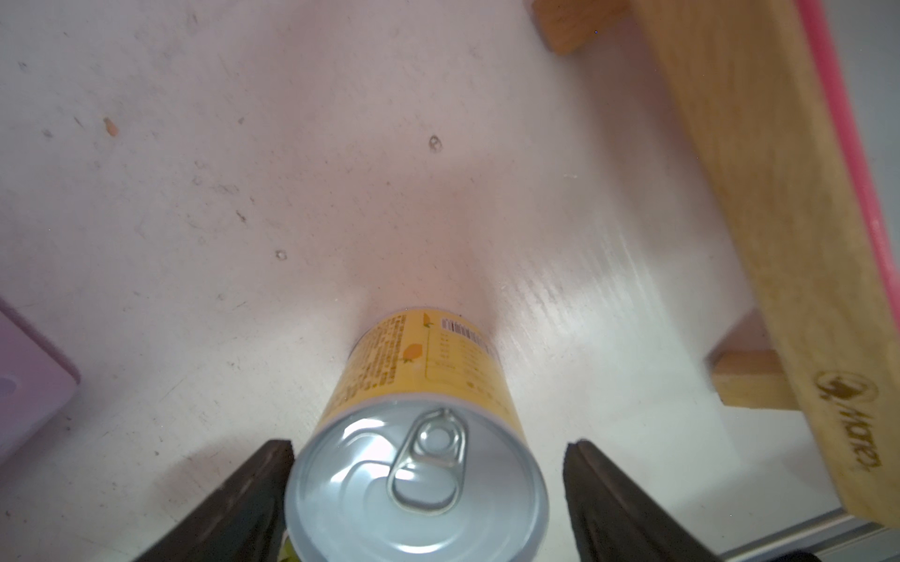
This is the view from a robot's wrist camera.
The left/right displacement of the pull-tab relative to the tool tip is 0.1 inches to the left.
